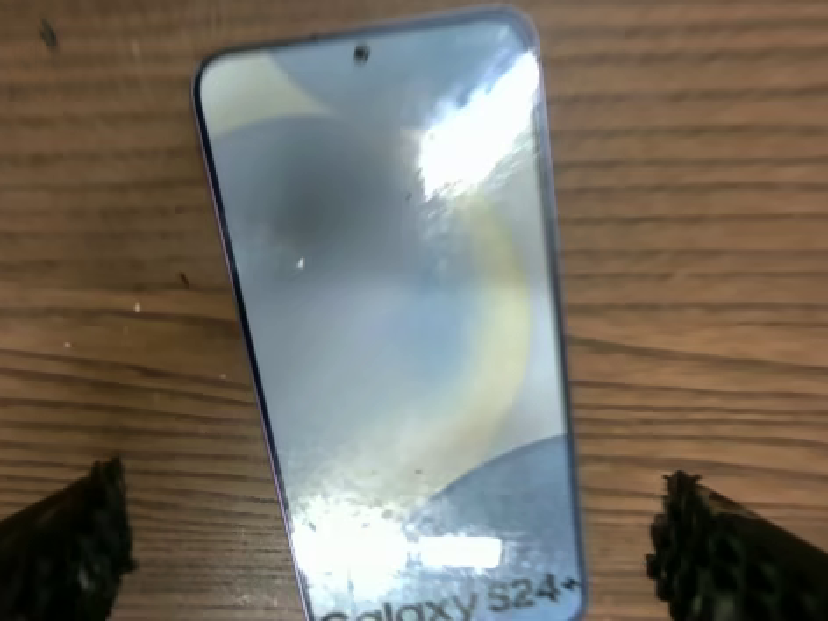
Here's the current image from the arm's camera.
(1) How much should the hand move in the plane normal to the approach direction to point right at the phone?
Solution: 0.1 centimeters to the right, 0.9 centimeters up.
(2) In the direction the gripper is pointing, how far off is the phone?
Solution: 5.0 centimeters.
